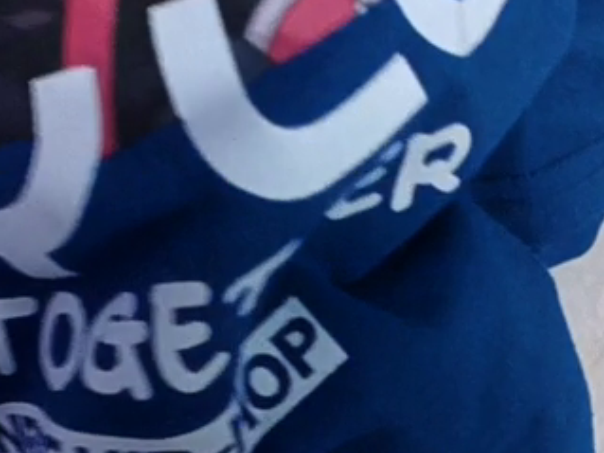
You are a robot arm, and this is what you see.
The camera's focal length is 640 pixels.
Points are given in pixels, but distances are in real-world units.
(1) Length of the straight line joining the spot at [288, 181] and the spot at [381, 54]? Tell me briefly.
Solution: Estimated: 0.8 in.
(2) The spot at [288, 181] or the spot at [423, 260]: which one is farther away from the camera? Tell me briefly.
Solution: The spot at [423, 260] is the farther one.
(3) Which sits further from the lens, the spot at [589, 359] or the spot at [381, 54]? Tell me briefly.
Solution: The farther one is the spot at [589, 359].
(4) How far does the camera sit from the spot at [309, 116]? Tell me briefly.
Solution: The camera is 3.3 in from the spot at [309, 116].
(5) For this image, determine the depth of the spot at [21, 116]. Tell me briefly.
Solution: About 3.1 in from the camera.
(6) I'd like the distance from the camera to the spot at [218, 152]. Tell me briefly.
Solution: Depth: 3.2 in.
